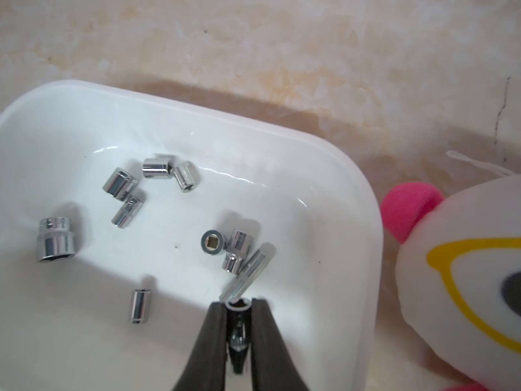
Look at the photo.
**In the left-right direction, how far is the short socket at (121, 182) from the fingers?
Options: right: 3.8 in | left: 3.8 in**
left: 3.8 in

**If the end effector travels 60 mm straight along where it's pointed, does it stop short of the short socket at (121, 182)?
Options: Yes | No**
Yes

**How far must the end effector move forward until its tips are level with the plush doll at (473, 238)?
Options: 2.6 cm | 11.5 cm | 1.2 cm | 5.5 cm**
2.6 cm

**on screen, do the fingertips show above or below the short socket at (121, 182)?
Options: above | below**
below

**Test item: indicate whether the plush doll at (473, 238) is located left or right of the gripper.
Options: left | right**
right

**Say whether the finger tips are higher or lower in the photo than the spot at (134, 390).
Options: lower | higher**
higher

